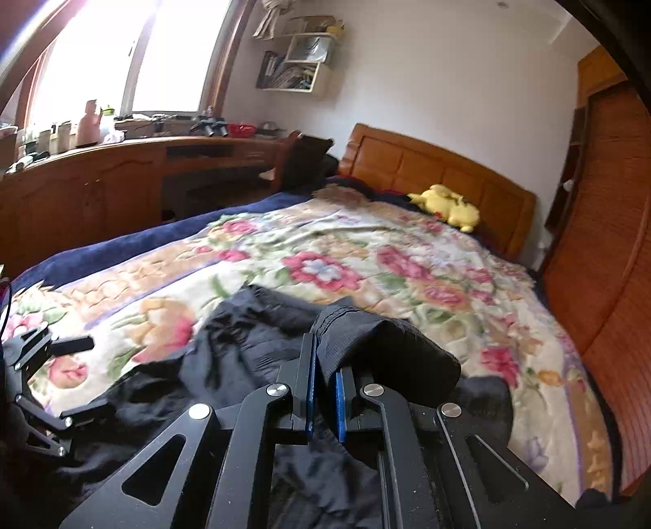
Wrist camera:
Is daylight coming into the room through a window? Yes, it is.
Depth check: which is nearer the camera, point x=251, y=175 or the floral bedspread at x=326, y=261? the floral bedspread at x=326, y=261
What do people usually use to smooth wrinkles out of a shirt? A clothes iron
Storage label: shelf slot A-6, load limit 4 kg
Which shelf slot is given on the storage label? The label gives shelf slot A-6.
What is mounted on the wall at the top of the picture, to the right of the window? A small white shelf
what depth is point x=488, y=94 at about 3.9 ft
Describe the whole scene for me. This is a bedroom with a wooden bed covered by a flowery spread, and a yellow plush toy rests near the headboard. A dark piece of clothing lies bunched up on the bed, with black gripper arms reaching toward it. A long wooden desk with assorted items runs beneath a bright window on the left, and a large wooden wardrobe stands on the right.
